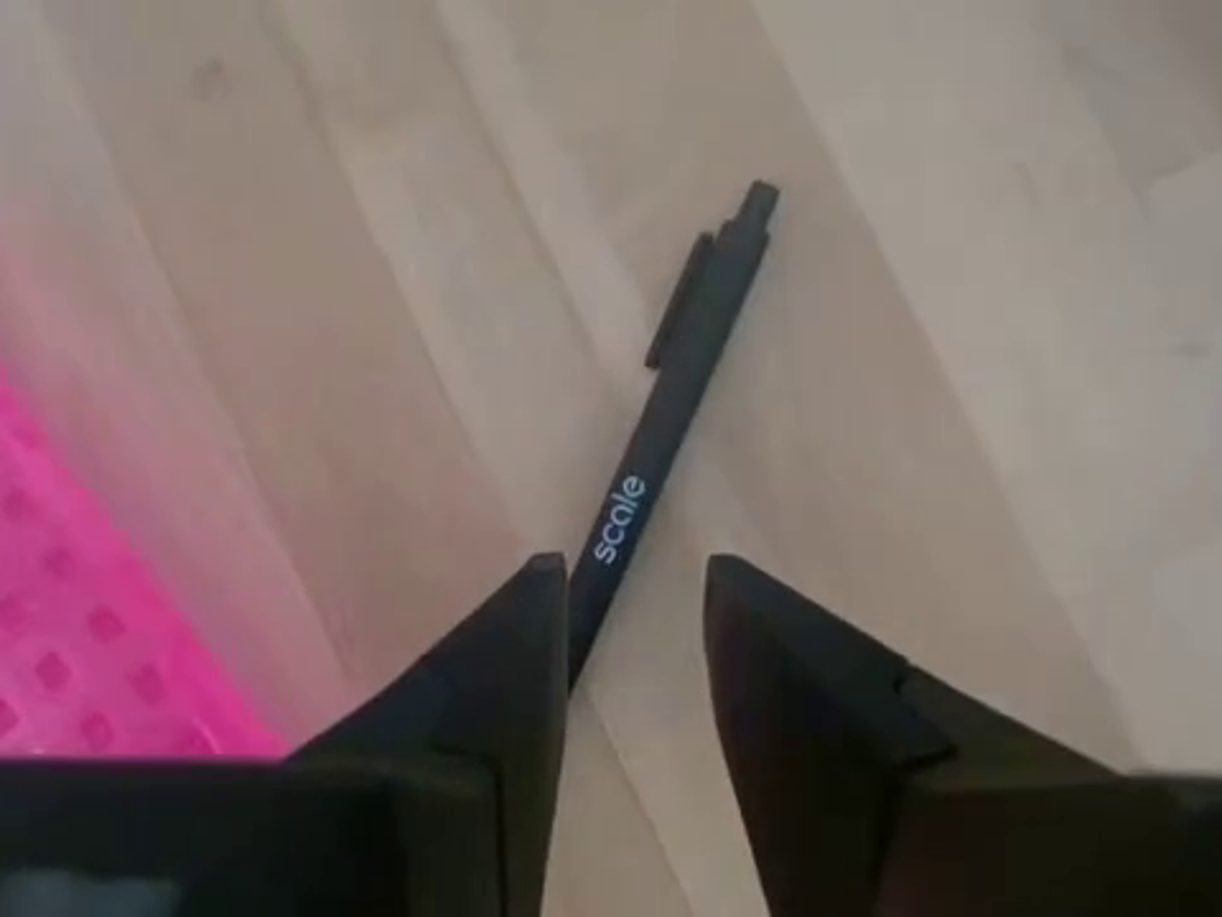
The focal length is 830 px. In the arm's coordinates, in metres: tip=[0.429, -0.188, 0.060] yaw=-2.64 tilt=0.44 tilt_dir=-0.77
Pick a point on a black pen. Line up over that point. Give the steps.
Black pen: at (724, 258)
Going straight down, the gripper lands at: (649, 563)
Gap right in the image ≈ 0.015 m
Gap up in the image ≈ 0.061 m
Image right, in the arm's axes = (cos(yaw), sin(yaw)) = (cos(-2.64), sin(-2.64)) = (-0.877, -0.481)
Image up, in the arm's axes = (-sin(yaw), cos(yaw)) = (0.481, -0.877)
Move = gap right · image right + gap up · image up = 0.015 · (-0.877, -0.481) + 0.061 · (0.481, -0.877) = (0.016, -0.061) m
Goal = tip + move = (0.429, -0.188) + (0.016, -0.061) = (0.445, -0.249) m
Distance to move = √(0.016² + (-0.061)²) = 0.063 m
Lined up before moving (within 0.02 m)? 0.063 ≥ 0.02, so no
